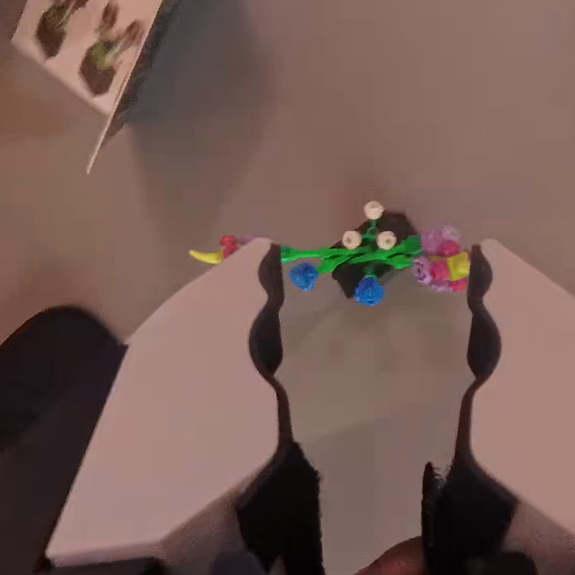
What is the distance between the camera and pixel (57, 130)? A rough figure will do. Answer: Somewhere near 14 inches.
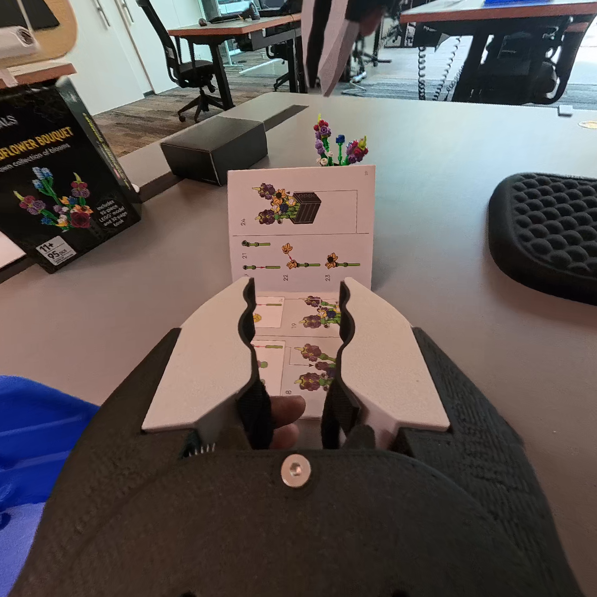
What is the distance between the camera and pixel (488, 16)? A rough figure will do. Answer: Somewhere near 42 inches.
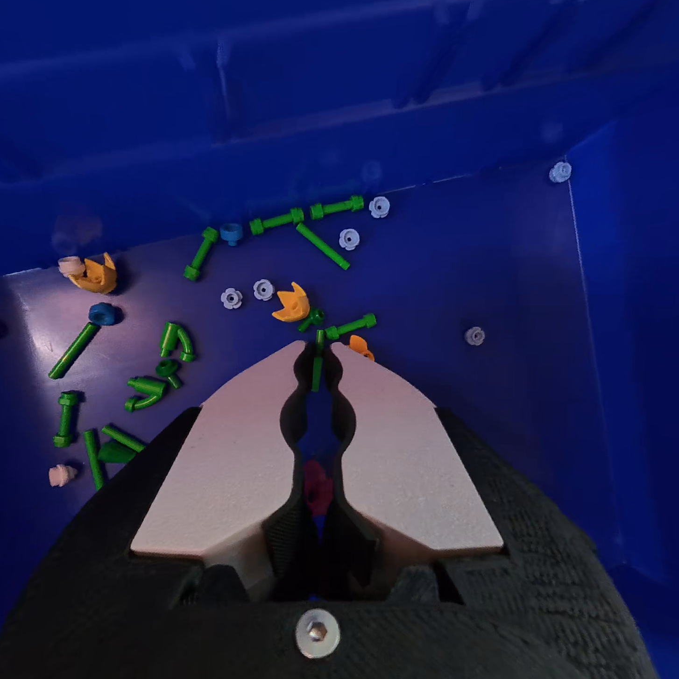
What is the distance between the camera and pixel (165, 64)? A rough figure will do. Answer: Somewhere near 3 inches.
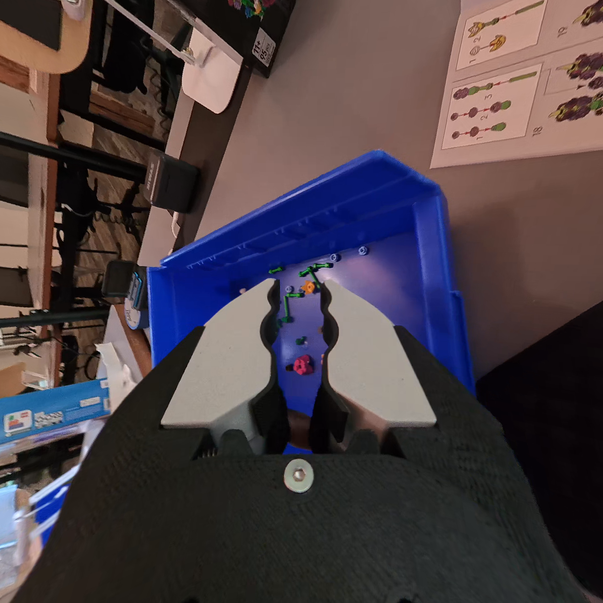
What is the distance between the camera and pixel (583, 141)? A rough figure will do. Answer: Somewhere near 6 inches.
